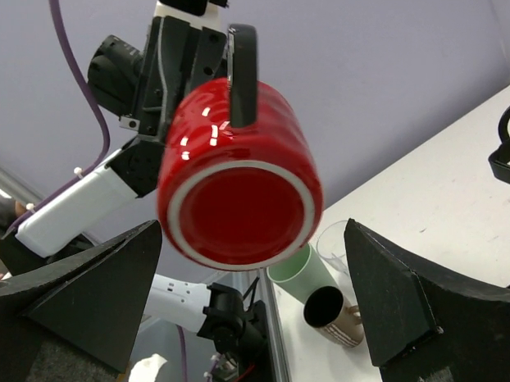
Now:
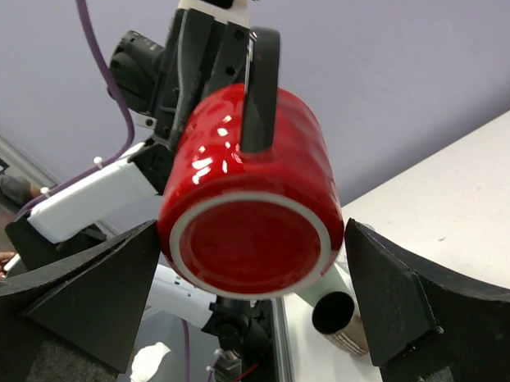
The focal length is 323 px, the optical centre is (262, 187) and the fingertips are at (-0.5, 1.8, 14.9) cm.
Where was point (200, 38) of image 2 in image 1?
[177, 42]
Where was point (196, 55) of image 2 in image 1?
[175, 57]
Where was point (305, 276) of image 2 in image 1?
[292, 242]
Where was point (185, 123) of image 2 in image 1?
[172, 116]
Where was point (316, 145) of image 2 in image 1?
[293, 125]
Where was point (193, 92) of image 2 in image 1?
[176, 89]
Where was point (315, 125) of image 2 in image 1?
[291, 112]
